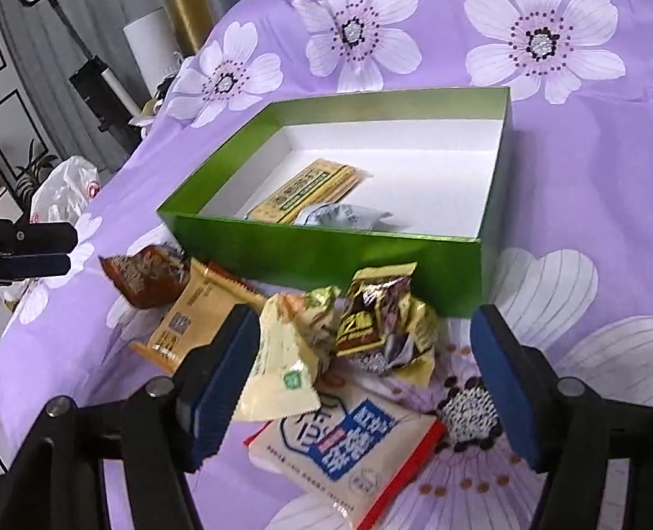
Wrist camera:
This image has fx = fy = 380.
The cream packet at (x=281, y=367) and the spot at (x=300, y=240) are 8.0 cm apart.
Relative to the camera, the spot at (x=519, y=519) sits at a depth of 13.6 cm.
The dark crumpled wrapper at (x=380, y=311) has a depth from the camera of 19.3 cm.
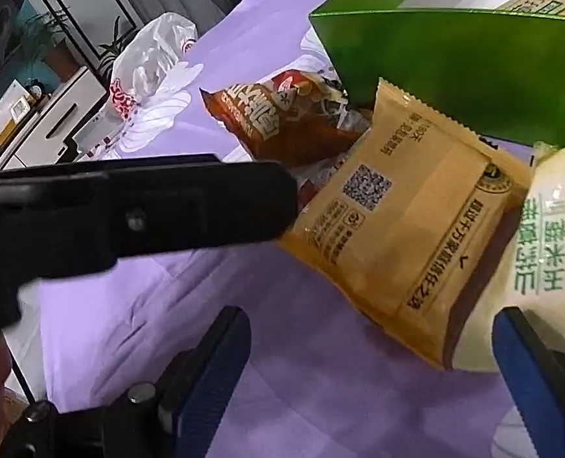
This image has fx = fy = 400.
The spot at (x=46, y=161) and the spot at (x=39, y=125) are 19.2 cm apart.
Relative to the camera, the spot at (x=476, y=217) sits at a depth of 12.3 cm.
The spot at (x=430, y=152) has a depth from the camera of 13.4 cm.
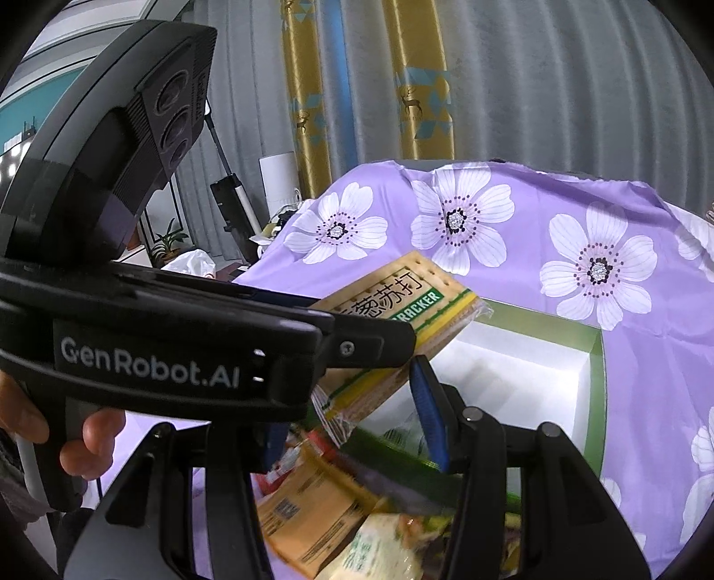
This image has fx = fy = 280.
The spot at (x=321, y=77) and the loose snacks at (x=313, y=504) are 127.1 cm apart.
Relative to the camera, the spot at (x=379, y=176) sits at a depth of 60.1 cm.
The loose snacks at (x=313, y=504) has a depth from the camera of 14.5 cm.
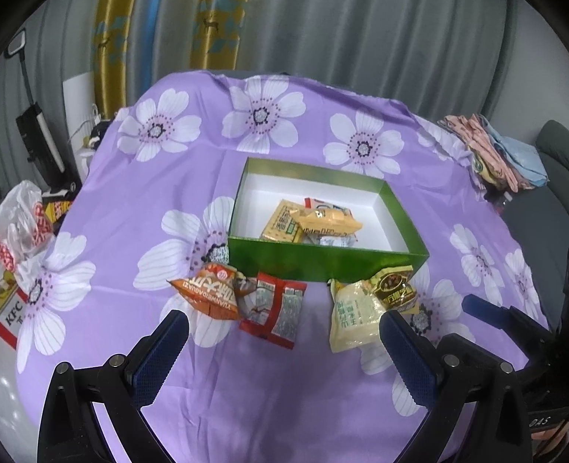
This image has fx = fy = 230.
The orange packet at (x=209, y=294) and the dark gold packet at (x=394, y=292) are 21.5 cm apart.
Relative to the camera, the red packet at (x=273, y=312) sits at a depth of 23.9 cm.
The green box at (x=326, y=264) has a depth from the camera of 27.4 cm.
